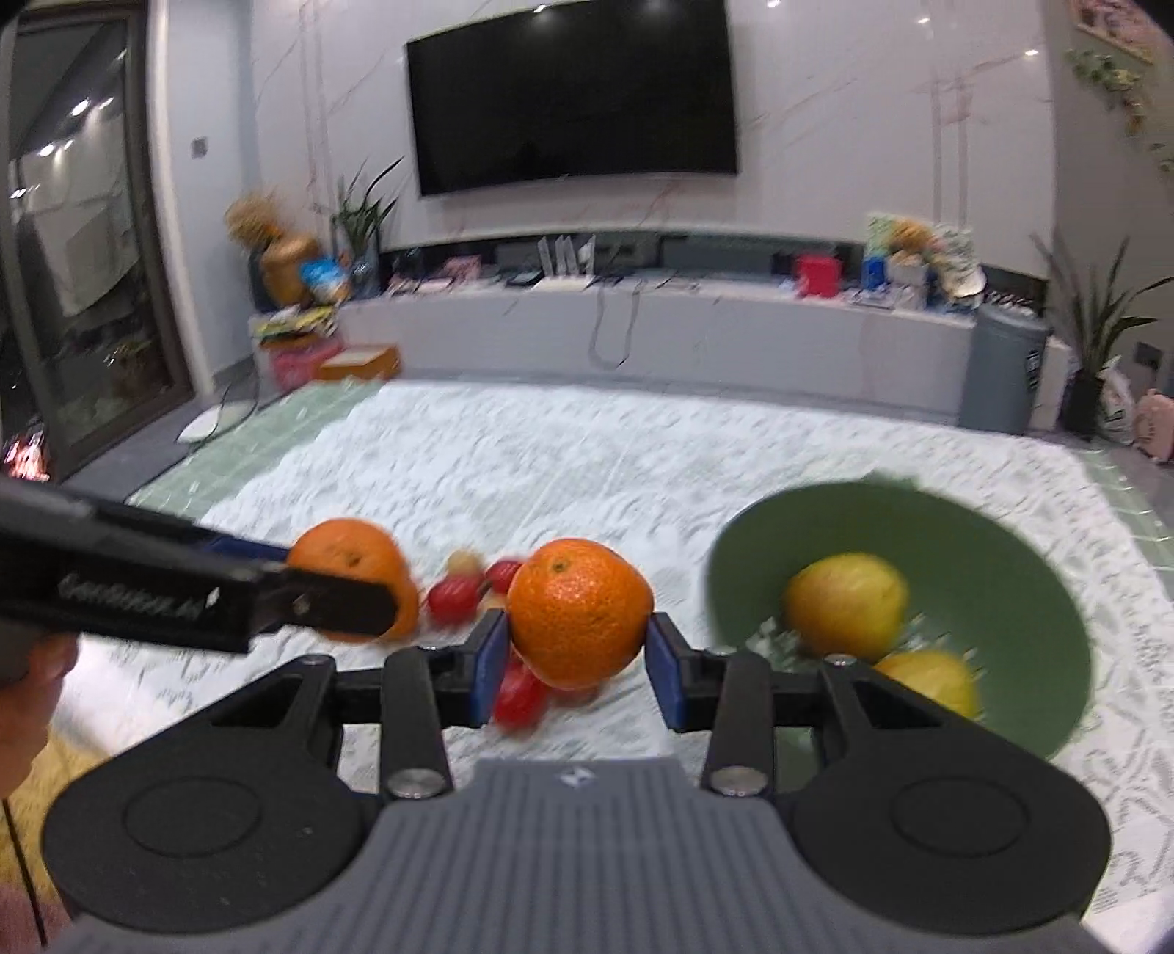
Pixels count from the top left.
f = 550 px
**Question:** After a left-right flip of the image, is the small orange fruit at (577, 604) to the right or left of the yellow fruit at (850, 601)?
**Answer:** right

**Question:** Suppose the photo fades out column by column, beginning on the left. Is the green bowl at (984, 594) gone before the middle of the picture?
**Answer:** no

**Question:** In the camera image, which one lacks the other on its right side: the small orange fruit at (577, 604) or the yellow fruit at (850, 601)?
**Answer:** the yellow fruit

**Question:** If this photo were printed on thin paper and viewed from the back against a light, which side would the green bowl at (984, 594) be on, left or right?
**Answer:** left

